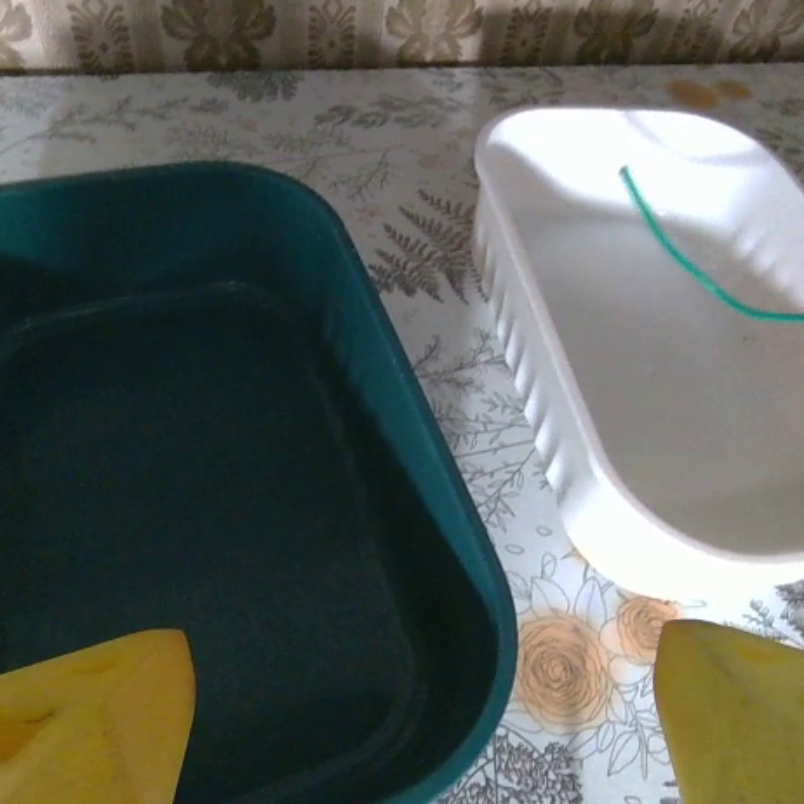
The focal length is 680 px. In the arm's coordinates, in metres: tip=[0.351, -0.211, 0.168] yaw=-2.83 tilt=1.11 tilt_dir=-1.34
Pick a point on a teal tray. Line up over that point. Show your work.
Teal tray: pixel (140, 411)
Going straight down, the gripper lands at: (357, 791)
Gap right in the picture ≈ -0.092 m
Gap up in the picture ≈ 0.139 m
Picture right, in the arm's axes = (cos(yaw), sin(yaw)) = (cos(-2.83), sin(-2.83)) = (-0.952, -0.307)
Picture up, in the arm's axes = (-sin(yaw), cos(yaw)) = (0.307, -0.952)
Move = gap right × picture right + gap up × picture up = -0.092 × (-0.952, -0.307) + 0.139 × (0.307, -0.952) = (0.130, -0.104) m
Goal = tip + move = (0.351, -0.211) + (0.130, -0.104) = (0.481, -0.315) m
Distance to move = √(0.130² + (-0.104)²) = 0.166 m
Lined up before moving (within 0.02 m)? 0.166 ≥ 0.02, so no
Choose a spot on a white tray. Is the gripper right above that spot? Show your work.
White tray: pixel (728, 453)
Going straight down, the gripper lands at: (357, 791)
Gap right in the picture ≈ 0.164 m
Gap up in the picture ≈ 0.141 m
Picture right, in the arm's axes = (cos(yaw), sin(yaw)) = (cos(-2.83), sin(-2.83)) = (-0.952, -0.307)
Picture up, in the arm's axes = (-sin(yaw), cos(yaw)) = (0.307, -0.952)
Move = gap right × picture right + gap up × picture up = 0.164 × (-0.952, -0.307) + 0.141 × (0.307, -0.952) = (-0.113, -0.185) m
Goal = tip + move = (0.351, -0.211) + (-0.113, -0.185) = (0.238, -0.396) m
Distance to move = √((-0.113)² + (-0.185)²) = 0.217 m
Lined up (within 0.02 m)? 0.217 ≥ 0.02, so no
